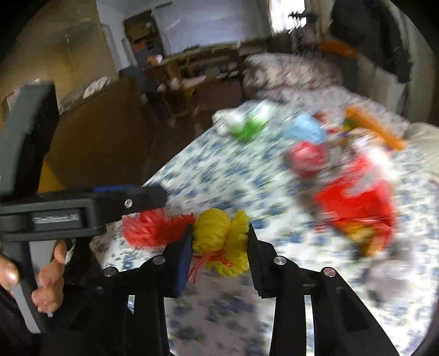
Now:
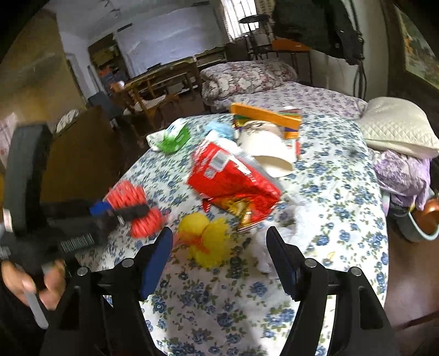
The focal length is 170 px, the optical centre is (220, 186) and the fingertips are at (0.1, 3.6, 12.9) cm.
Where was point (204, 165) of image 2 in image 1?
[348, 180]
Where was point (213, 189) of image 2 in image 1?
[346, 210]
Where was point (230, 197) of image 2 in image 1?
[359, 221]
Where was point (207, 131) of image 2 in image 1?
[299, 125]
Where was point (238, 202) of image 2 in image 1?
[365, 228]
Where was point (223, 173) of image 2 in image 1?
[370, 194]
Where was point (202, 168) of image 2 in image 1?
[343, 183]
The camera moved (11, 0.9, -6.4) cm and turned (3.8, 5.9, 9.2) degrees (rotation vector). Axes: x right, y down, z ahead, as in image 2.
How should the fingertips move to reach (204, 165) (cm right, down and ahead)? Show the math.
Same point in image 1: (348, 180)
Lens distortion: too large to triangulate
Depth ~ 18.1 cm
Right of the camera = (x - centre x) * depth / focal length = (204 - 220) * 18.1 / 170 = -1.7 cm
Down from the camera = (y - centre y) * depth / focal length = (165 - 186) * 18.1 / 170 = -2.2 cm
Offset = (right, down, depth) - fingertips = (-1.7, -2.2, 18.1) - (0.1, 3.6, 12.9) = (-1.8, -5.8, 5.2) cm
Between the fingers? no
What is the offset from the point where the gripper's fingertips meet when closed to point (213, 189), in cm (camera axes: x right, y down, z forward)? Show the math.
Same point in image 1: (346, 210)
Lens distortion: too large to triangulate
Depth ~ 19.2 cm
Right of the camera = (x - centre x) * depth / focal length = (213 - 220) * 19.2 / 170 = -0.8 cm
Down from the camera = (y - centre y) * depth / focal length = (189 - 186) * 19.2 / 170 = 0.3 cm
Offset = (right, down, depth) - fingertips = (-0.8, 0.3, 19.2) - (0.1, 3.6, 12.9) = (-0.9, -3.3, 6.3) cm
Between the fingers? no
